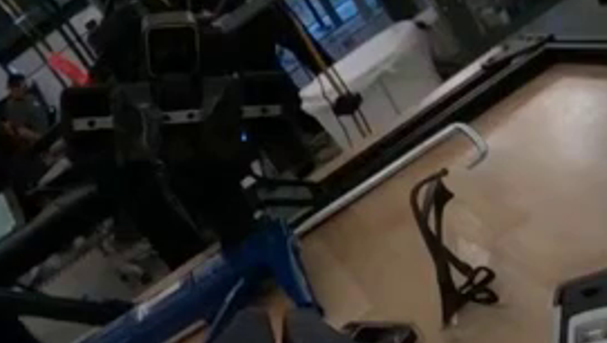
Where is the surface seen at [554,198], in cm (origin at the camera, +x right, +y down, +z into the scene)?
(17.4, 2.0, 54.0)

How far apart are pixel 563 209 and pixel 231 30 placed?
31.0 centimetres

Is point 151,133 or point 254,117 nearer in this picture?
point 151,133

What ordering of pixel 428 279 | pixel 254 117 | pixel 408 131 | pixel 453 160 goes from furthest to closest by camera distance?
pixel 408 131, pixel 453 160, pixel 254 117, pixel 428 279

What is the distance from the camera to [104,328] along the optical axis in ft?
2.362

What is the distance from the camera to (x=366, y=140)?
0.884m

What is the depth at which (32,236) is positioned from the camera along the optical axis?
1135mm

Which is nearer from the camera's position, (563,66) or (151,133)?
(151,133)

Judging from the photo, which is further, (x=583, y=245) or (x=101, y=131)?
(x=101, y=131)

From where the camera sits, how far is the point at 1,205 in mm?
1215

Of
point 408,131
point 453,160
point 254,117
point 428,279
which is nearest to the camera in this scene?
point 428,279

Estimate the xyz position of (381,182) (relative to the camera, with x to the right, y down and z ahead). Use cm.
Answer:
(7.7, 1.2, 76.4)

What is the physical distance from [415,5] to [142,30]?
2.090 m

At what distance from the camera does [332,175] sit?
83.5 cm

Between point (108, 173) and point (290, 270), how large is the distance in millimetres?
615

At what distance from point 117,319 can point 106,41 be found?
270 millimetres

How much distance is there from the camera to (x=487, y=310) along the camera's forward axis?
46.2 cm

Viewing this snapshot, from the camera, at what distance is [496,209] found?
574 mm

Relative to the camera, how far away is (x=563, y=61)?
30.42 inches

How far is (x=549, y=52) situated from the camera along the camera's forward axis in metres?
0.782

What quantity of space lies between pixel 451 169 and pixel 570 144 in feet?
0.396

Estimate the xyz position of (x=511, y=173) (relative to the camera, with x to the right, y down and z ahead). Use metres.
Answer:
(0.165, 0.003, 0.615)

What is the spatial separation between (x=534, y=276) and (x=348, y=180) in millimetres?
349
